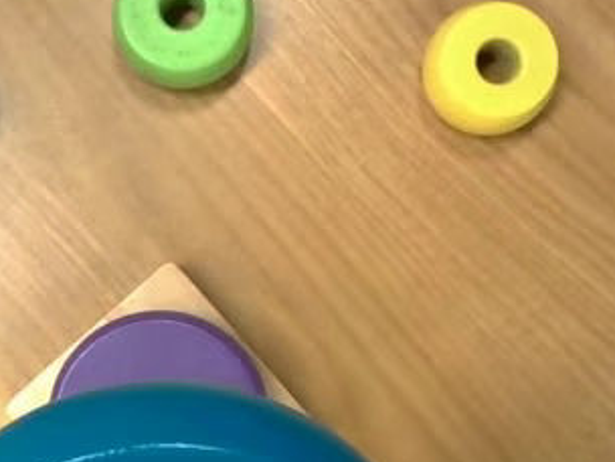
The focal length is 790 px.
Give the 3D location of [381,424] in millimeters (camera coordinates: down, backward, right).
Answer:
(76, -310, 29)

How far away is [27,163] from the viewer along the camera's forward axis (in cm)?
30.2

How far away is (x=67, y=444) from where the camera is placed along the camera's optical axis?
0.081m

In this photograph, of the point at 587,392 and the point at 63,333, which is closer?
the point at 63,333

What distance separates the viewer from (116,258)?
30.2cm

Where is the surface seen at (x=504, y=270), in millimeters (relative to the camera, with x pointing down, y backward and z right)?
(16, -324, 75)

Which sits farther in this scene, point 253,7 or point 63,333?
point 253,7

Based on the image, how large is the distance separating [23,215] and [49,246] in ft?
0.052

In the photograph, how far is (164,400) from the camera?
87 mm

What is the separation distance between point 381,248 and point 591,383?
97mm

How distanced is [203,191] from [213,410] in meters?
0.229

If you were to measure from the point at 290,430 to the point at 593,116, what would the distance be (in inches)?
11.00

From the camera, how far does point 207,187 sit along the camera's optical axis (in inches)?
12.25

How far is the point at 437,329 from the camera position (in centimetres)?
31.8

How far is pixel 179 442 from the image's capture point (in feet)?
0.266

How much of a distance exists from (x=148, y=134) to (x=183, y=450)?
9.54 inches

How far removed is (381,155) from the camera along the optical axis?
0.323 meters

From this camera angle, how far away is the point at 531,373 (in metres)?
0.321

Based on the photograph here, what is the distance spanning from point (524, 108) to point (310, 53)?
82mm

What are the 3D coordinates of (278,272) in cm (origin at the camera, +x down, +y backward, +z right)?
(1.6, -31.1, -1.2)
